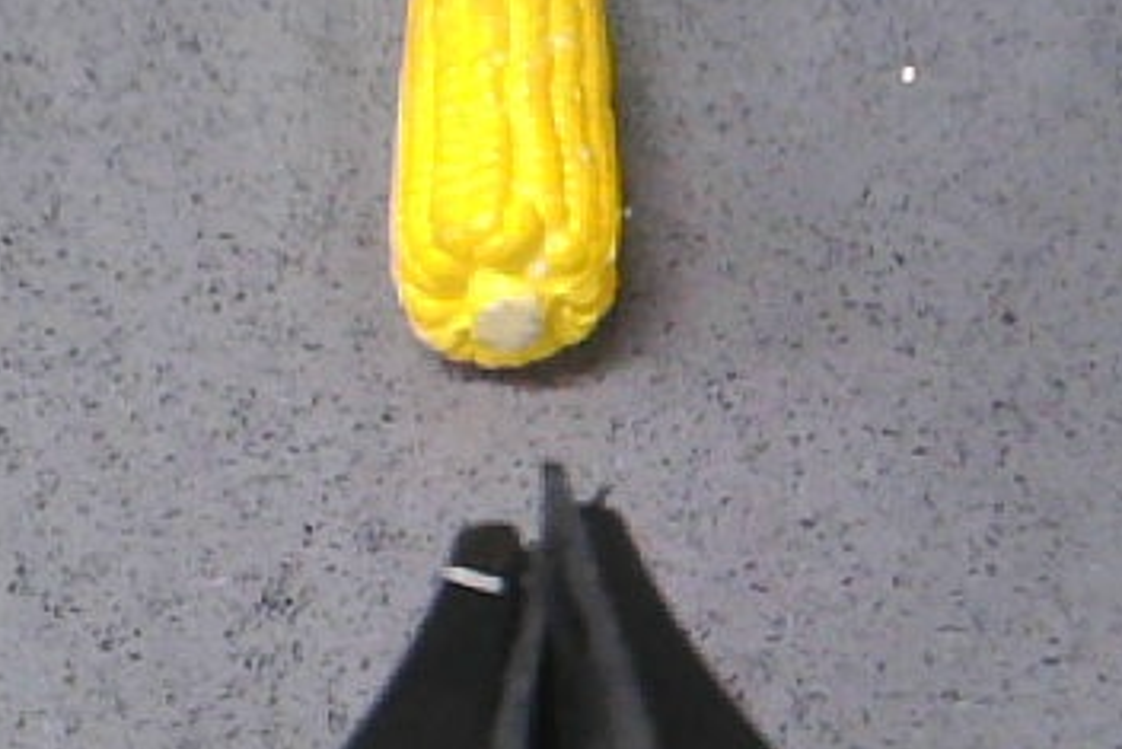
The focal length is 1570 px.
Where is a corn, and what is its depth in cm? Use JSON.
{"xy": [505, 221], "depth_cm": 30.1}
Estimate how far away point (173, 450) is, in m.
0.319
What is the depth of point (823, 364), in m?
0.335
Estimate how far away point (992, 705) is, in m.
0.285
